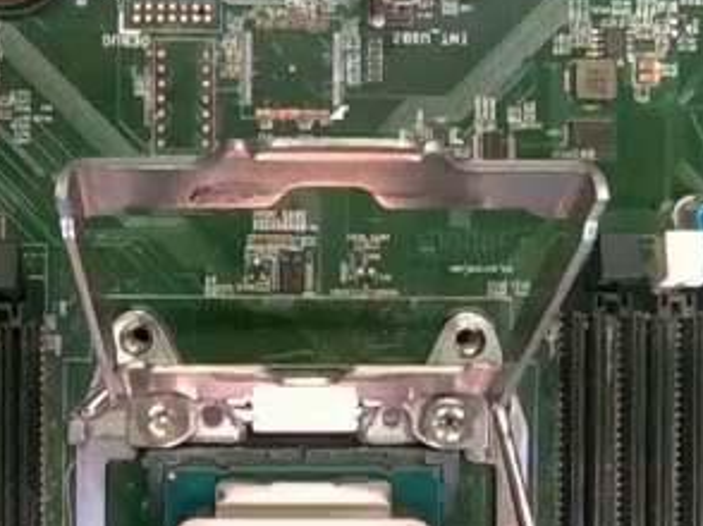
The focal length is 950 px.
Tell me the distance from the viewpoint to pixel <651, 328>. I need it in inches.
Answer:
6.5in
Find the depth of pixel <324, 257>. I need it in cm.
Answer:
16.1cm
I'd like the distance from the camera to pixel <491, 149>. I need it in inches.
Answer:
6.5in
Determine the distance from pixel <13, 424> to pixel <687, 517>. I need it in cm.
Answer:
11.4cm
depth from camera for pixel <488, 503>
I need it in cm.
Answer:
16.5cm
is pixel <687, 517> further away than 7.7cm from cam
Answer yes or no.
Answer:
yes
